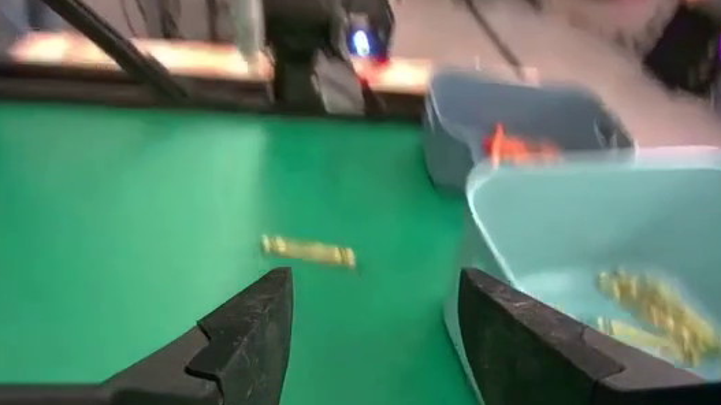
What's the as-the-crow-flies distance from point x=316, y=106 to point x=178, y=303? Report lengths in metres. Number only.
0.30
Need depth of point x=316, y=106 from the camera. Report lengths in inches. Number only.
21
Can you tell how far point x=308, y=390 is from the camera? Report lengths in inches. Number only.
11
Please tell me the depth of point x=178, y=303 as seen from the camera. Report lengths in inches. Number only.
13
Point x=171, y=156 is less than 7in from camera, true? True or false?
False.
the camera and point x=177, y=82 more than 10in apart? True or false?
True.
